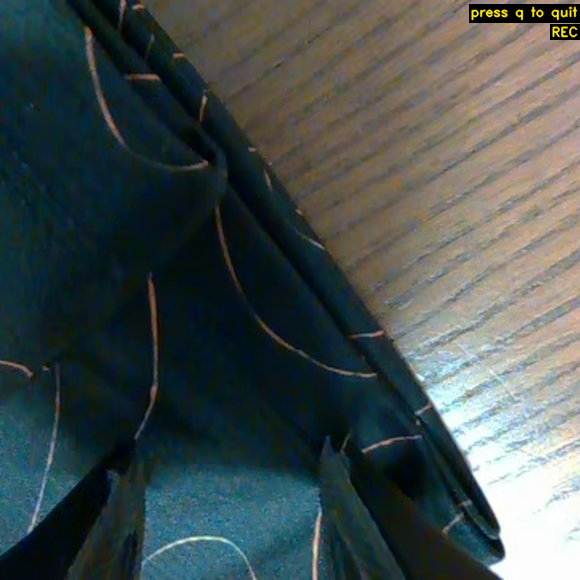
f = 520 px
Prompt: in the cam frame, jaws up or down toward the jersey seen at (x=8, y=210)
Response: up

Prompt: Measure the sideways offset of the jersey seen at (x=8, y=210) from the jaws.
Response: left: 0.037 meters

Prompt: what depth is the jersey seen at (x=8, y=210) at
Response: 0.088 meters

